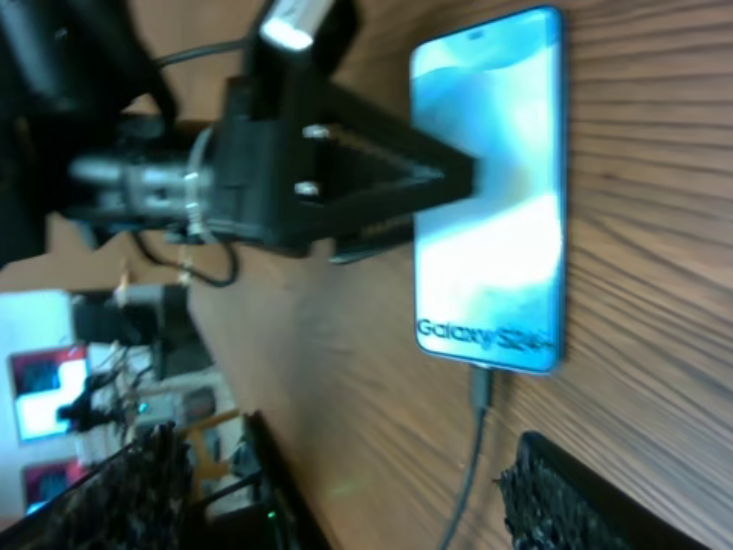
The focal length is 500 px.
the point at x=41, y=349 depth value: 312.9 centimetres
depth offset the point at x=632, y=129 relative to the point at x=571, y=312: -3.1 centimetres
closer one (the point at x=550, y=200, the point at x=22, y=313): The point at x=550, y=200
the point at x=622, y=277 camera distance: 19.5 centimetres
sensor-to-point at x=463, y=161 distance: 19.1 centimetres
